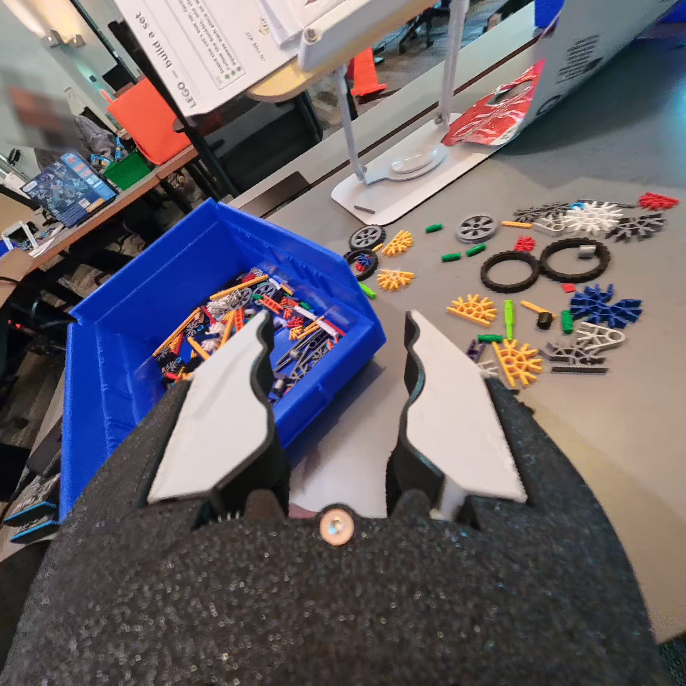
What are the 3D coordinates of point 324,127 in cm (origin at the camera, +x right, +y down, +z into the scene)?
(-19.4, -223.3, 298.1)

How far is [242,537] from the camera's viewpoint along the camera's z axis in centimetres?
5.0

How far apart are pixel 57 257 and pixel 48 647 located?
2.32m

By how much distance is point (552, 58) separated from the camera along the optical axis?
24.7 cm

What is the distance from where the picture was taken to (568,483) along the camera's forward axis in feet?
0.20

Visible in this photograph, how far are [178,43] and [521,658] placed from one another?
1.409ft

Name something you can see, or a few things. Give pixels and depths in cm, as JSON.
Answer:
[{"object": "red crinkled bag", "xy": [493, 111], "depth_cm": 38.6}, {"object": "blue bin", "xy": [122, 334], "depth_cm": 36.3}]

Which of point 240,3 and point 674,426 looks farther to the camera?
point 240,3

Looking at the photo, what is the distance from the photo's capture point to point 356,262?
1.111 feet

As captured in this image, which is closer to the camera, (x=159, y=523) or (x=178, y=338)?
(x=159, y=523)

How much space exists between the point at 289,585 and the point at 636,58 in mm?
597

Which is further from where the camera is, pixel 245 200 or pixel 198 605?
pixel 245 200

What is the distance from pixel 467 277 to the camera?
0.26 meters

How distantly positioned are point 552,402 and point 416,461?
16.3 centimetres

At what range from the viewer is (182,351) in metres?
0.38

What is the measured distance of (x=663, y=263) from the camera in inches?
7.99

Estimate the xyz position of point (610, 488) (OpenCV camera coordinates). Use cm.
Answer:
(14.1, 7.7, 15.2)

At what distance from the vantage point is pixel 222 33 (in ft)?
0.87
